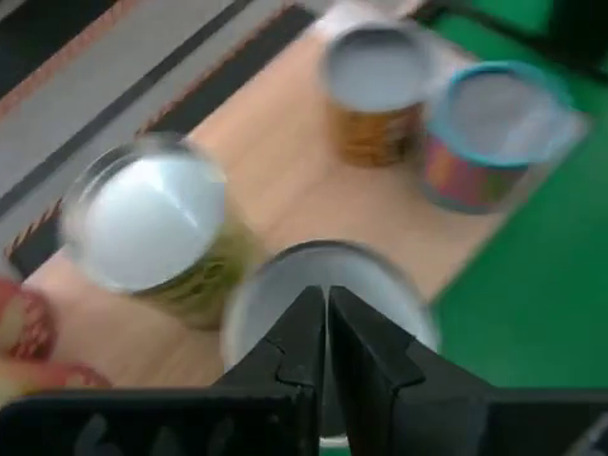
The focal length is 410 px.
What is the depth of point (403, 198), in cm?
25.3
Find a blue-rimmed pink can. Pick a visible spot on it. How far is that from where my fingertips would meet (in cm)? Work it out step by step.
Where the fingertips would meet: pixel (326, 303), depth ≈ 11.0 cm
Blue-rimmed pink can: pixel (500, 122), depth ≈ 20.5 cm
Ahead = object depth - fingertip depth = 20.5 - 11.0 = 9.5 cm
Right of the fingertips ≈ 9.7 cm
Down from the fingertips ≈ -7.4 cm
Total distance = sqrt(ahead^2 + right^2 + down^2) = sqrt(9.5^2 + 9.7^2 + (-7.4)^2) = 15.5 cm
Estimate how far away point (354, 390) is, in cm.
7.8
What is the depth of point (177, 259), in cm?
15.2
